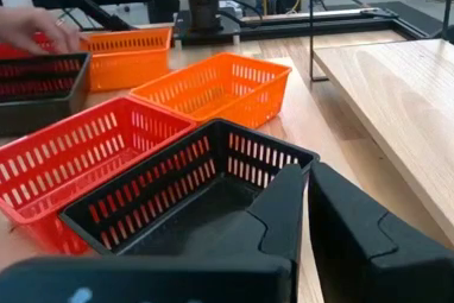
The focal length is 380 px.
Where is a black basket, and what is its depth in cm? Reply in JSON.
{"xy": [27, 92], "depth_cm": 55.0}
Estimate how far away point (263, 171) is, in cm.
35.3
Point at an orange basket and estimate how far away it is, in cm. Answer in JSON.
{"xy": [228, 87], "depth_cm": 57.1}
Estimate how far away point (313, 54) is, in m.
0.59
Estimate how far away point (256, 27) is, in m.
0.83
